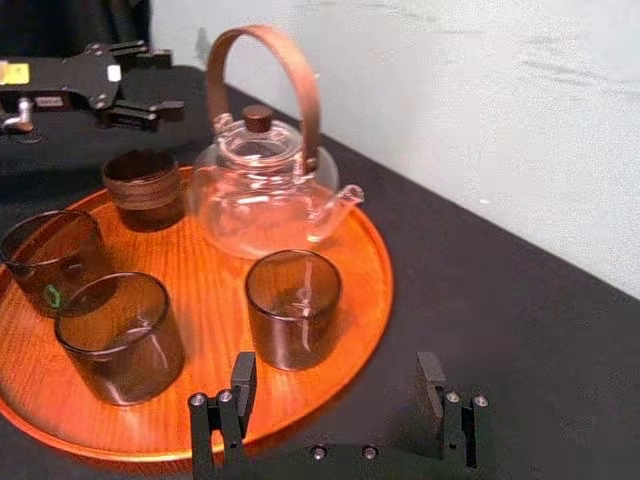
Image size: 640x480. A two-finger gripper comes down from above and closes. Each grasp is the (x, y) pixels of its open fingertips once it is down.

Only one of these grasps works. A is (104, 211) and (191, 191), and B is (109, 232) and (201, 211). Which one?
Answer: A

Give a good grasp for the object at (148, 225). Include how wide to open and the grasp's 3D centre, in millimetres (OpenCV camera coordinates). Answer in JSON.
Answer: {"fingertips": [[98, 200], [191, 182]], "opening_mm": 89, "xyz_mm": [-178, -55, 398]}

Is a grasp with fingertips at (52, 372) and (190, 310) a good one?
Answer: Yes

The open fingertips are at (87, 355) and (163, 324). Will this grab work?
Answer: No

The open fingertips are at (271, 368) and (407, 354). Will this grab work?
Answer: No

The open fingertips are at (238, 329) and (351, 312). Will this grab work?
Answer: Yes

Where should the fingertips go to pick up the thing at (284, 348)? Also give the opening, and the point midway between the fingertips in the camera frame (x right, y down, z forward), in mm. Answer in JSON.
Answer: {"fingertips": [[232, 308], [353, 306]], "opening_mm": 86, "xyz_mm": [-21, 44, 282]}

